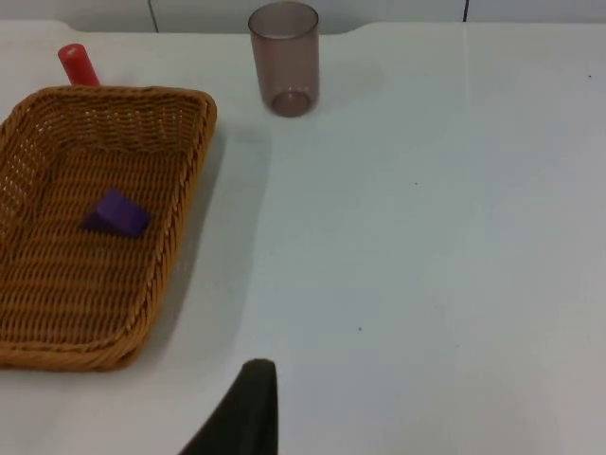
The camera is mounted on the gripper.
Operator: Which of the small red cylinder near (x=79, y=64) and the basket near (x=181, y=218) is the camera farther from?
Robot: the small red cylinder
Operator: What depth would a depth sensor at the camera report for the translucent purplish cup near (x=285, y=57)?
Robot: 22.0in
Operator: Which has the larger depth value, the surface at (x=409, y=422) or the surface at (x=158, y=126)?
Robot: the surface at (x=158, y=126)
Operator: Please verify whether the lens is less than 30in from the block near (x=115, y=213).
Robot: yes
